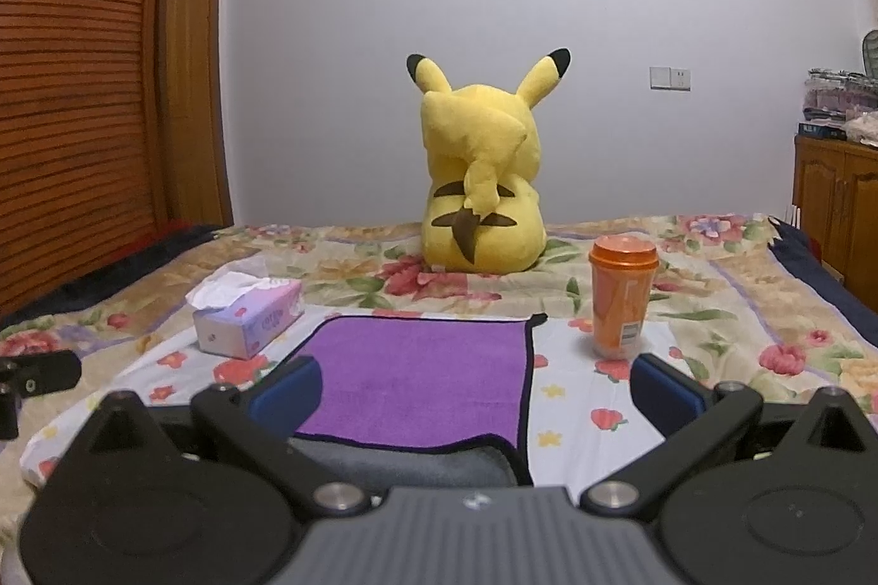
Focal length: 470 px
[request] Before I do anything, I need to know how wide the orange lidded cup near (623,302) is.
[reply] roughly 6.6 centimeters
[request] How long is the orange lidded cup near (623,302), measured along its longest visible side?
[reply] roughly 15.1 centimeters
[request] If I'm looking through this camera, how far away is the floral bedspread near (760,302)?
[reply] roughly 68.0 centimeters
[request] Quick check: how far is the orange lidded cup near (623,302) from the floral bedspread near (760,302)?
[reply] roughly 35.9 centimeters
